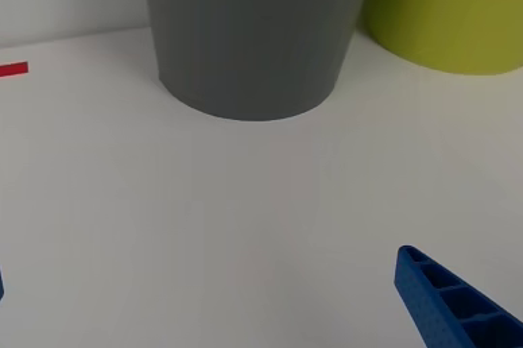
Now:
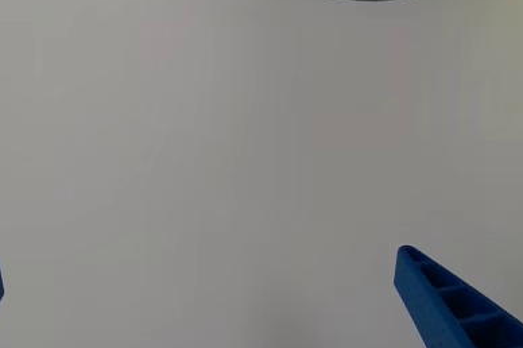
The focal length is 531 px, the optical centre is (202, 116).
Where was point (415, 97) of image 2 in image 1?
[353, 266]
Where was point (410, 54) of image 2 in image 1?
[335, 195]
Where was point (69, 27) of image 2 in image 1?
out of view
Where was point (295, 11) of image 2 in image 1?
[195, 148]
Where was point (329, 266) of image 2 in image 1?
out of view
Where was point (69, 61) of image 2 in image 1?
out of view
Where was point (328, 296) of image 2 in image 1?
out of view
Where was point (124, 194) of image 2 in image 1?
out of view
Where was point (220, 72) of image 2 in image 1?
[111, 269]
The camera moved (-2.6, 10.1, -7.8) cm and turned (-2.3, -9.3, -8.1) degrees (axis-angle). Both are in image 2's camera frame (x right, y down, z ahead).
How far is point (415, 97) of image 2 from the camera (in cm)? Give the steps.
Match in image 1: (353, 266)
Lens distortion: small
Without the rotation = (353, 266) rotated by (2.3, 9.3, 8.1) degrees = (426, 278)
Parallax in y = 278 − 97 = 181 px
Pixels from centre = 278 − 116 = 162 px
Depth = (focal length × move down − pixels from centre × move ahead) ÷ parallax = (531 × 10.1 − 162 × (-7.8)) ÷ 181 = (5363.1 − (-1263.6)) ÷ 181 = 6626.7 ÷ 181 = 36.6 cm
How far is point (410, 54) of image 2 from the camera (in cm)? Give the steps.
Match in image 1: (335, 195)
Lens distortion: small
Without the rotation = (335, 195) rotated by (2.3, 9.3, 8.1) degrees = (418, 202)
Parallax in y = 202 − 54 = 148 px
Pixels from centre = 202 − 116 = 86 px
Depth = (focal length × move down − pixels from centre × move ahead) ÷ parallax = (531 × 10.1 − 86 × (-7.8)) ÷ 148 = (5363.1 − (-670.8)) ÷ 148 = 6033.9 ÷ 148 = 40.8 cm
